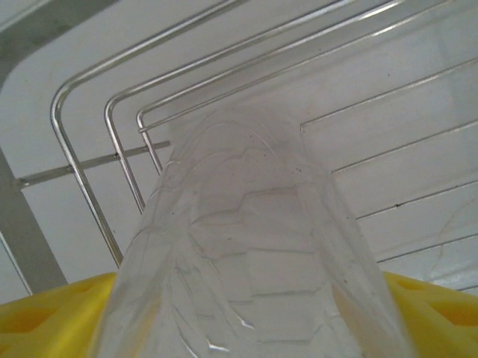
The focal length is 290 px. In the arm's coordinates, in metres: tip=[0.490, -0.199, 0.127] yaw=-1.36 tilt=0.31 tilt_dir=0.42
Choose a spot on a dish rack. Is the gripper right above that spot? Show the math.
Dish rack: pixel (352, 25)
Going straight down, the gripper lands at: (254, 209)
Offset right in the image ≈ 0.058 m
Offset up in the image ≈ 0.110 m
Image right, in the arm's axes = (cos(yaw), sin(yaw)) = (cos(-1.36), sin(-1.36)) = (0.209, -0.978)
Image up, in the arm's axes = (-sin(yaw), cos(yaw)) = (0.978, 0.209)
Move = offset right · image right + offset up · image up = 0.058 · (0.209, -0.978) + 0.110 · (0.978, 0.209) = (0.120, -0.034) m
Goal = tip + move = (0.490, -0.199) + (0.120, -0.034) = (0.610, -0.233) m
Length of the move = √(0.120² + (-0.034)²) = 0.125 m
Lined up (within 0.02 m)? 0.125 ≥ 0.02, so no
